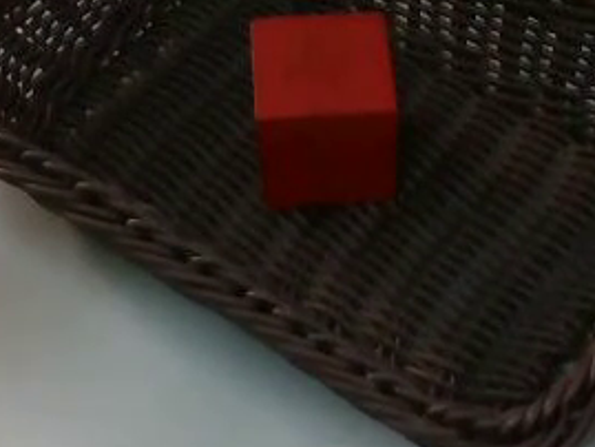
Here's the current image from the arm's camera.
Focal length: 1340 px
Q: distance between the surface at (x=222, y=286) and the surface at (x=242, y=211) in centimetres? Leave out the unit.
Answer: 8.6
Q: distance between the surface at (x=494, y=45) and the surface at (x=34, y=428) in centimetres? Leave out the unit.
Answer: 22.0
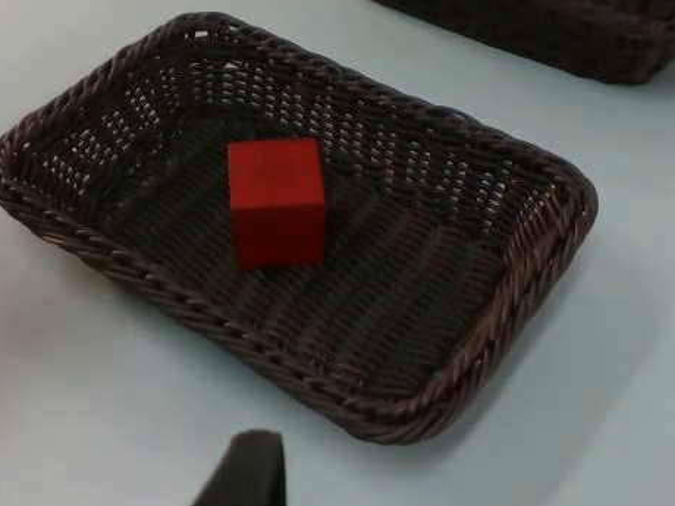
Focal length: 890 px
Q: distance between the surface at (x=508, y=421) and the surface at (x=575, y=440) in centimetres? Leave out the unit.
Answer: 3.2
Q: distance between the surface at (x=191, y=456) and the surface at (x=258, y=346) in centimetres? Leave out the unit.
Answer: 6.9
